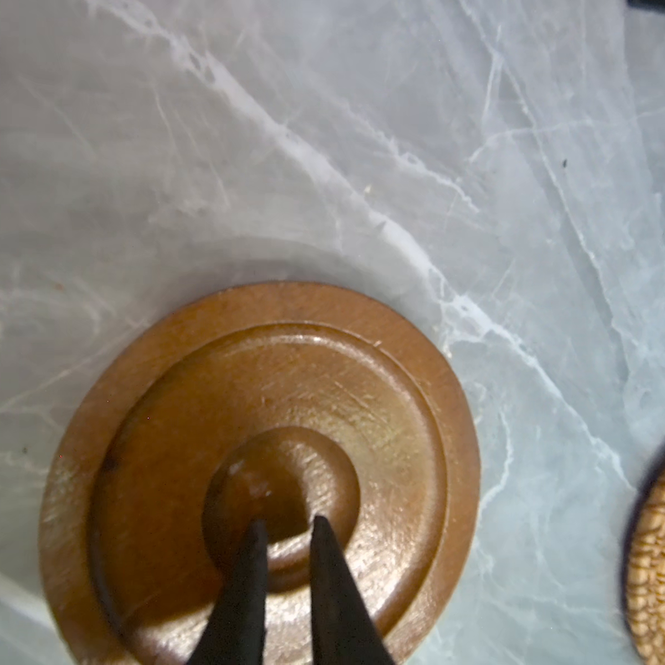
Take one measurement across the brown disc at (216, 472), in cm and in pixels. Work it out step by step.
Real size ≈ 10.8 cm
Opposite edges: (49, 473), (478, 472)
Size in pixels = √((478 - 49)² + (473 - 472)²) = 429 px
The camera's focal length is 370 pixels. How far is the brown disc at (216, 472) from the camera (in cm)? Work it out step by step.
Distance = focal length · real size / size in pixels = 370 · 10.8 / 429 = 9.3 cm
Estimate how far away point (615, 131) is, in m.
0.120
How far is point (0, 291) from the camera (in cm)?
8.3
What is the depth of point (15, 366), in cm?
8.5
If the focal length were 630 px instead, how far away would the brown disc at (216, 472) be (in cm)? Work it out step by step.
Distance = focal length · real size / size in pixels = 630 · 10.8 / 429 = 15.9 cm
